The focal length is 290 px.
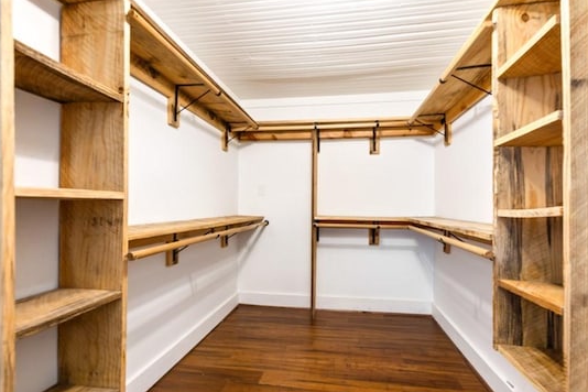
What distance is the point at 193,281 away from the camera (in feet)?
7.10

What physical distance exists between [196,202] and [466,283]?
2.10 m

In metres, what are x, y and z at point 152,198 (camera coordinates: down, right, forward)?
(0.02, -0.84, 1.74)

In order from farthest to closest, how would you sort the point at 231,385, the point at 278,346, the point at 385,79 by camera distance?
the point at 385,79 → the point at 278,346 → the point at 231,385

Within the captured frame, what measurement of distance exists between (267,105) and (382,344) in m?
2.47

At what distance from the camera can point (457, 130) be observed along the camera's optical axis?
2.27 metres

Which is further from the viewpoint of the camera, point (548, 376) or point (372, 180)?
point (372, 180)

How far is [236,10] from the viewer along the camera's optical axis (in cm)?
169

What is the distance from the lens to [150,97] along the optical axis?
174 centimetres

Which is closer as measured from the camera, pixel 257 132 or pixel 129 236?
pixel 129 236

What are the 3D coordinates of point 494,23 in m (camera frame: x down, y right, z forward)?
(-0.68, 0.80, 1.13)

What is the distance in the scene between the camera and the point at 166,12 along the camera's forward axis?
1725 millimetres

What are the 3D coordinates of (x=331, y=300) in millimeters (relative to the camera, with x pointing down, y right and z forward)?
(1069, 395, 2892)

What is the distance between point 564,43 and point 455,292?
6.49ft

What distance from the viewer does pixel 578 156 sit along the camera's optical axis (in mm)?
707

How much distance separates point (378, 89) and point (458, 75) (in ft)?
3.60

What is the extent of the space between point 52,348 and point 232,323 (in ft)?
5.27

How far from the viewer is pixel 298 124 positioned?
2.72 meters

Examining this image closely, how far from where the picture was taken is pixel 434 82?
2.60m

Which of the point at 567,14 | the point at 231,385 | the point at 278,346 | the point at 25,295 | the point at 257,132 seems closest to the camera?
the point at 567,14

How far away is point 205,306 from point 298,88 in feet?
6.95

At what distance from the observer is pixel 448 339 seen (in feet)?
7.32

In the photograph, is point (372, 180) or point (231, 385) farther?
point (372, 180)
